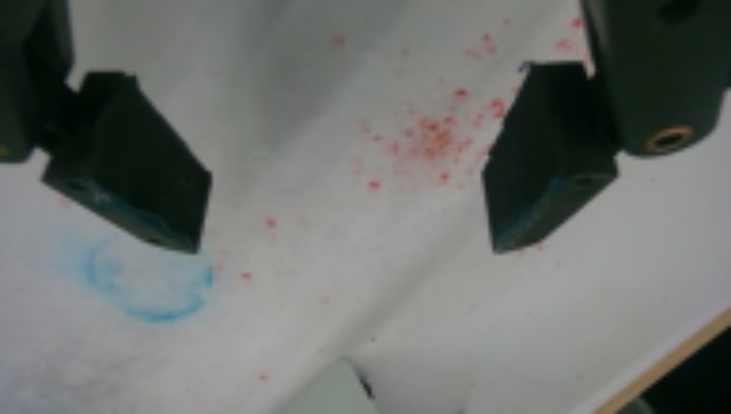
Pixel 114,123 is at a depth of 6.8 centimeters.
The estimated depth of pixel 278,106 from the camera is 10.8 centimeters.
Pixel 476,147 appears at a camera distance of 13.1 centimeters.
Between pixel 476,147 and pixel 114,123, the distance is 10.5 centimeters.
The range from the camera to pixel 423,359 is 18.5 centimeters.
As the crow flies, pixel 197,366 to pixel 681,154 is 22.1 centimeters.
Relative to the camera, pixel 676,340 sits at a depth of 23.7 centimeters.
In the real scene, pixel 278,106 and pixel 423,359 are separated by 14.0 centimeters, point to point.
